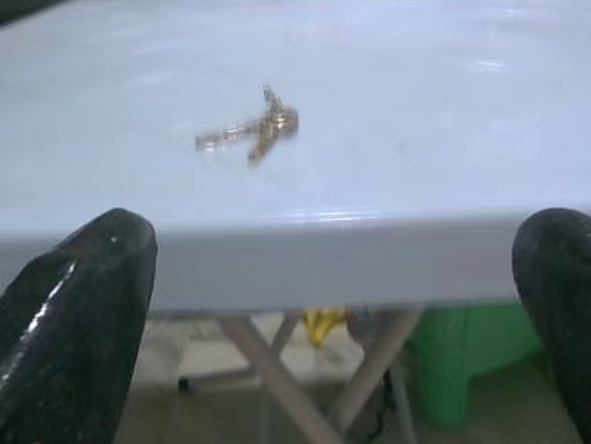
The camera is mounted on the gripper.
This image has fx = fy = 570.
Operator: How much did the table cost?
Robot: Can't tell from the photo
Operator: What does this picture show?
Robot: A small shiny gold-coloured object lies on a pale tabletop between two dark gripper fingers, with crossed table legs and something green below.
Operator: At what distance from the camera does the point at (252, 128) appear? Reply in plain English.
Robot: 12.4 inches from the camera.
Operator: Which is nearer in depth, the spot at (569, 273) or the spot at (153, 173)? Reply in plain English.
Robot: That would be the spot at (569, 273).
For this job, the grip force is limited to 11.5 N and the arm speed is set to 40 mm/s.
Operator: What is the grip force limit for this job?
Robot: The grip force limit is 11.5 N.
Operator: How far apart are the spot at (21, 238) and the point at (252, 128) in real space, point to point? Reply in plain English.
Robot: It's about 5.2 inches.
